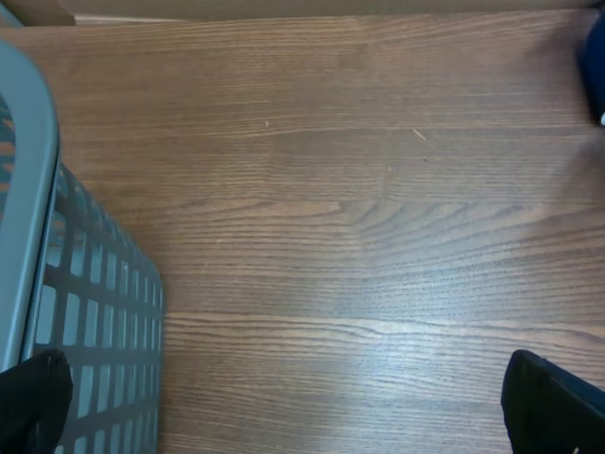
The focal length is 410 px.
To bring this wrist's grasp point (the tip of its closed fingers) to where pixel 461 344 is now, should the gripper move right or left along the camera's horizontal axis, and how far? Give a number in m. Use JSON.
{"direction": "right", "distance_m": 0.156}

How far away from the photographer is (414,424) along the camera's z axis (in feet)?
1.23

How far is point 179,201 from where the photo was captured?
45.4 cm

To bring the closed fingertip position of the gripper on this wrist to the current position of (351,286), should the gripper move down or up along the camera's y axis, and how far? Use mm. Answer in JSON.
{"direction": "down", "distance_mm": 26}

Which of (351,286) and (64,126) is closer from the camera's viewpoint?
(351,286)

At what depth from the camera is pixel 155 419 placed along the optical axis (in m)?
0.36

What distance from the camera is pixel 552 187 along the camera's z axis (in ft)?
1.44

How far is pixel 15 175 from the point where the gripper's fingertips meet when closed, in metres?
0.14

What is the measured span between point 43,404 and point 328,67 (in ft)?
1.60

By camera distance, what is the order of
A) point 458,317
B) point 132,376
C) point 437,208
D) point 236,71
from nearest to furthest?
point 132,376 → point 458,317 → point 437,208 → point 236,71

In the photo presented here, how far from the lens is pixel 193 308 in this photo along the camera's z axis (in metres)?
0.42

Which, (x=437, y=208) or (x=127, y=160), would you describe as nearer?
(x=437, y=208)

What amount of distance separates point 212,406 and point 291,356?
9.0cm

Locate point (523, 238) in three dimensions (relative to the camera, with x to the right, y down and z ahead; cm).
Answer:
(22.3, 1.2, 42.3)

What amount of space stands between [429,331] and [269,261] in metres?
0.17

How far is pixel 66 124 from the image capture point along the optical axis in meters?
0.49

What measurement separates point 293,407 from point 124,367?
0.549 ft

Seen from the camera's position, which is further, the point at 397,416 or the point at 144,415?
the point at 397,416

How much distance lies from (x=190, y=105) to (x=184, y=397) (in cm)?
33.1

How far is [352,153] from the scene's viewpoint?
18.19 inches

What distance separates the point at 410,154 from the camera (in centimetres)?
45.8

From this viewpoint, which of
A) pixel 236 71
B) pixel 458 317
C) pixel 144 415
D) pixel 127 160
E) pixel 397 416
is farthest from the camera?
pixel 236 71

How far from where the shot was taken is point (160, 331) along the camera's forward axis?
0.39 metres

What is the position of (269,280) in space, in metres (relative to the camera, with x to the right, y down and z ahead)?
(-0.035, 0.055, 0.422)

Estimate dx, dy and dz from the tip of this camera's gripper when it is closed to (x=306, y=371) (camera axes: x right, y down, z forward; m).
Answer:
(0.010, 0.105, 0.298)

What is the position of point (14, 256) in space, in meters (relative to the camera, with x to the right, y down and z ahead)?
(-0.107, 0.011, 0.146)

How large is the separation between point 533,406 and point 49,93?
202 millimetres
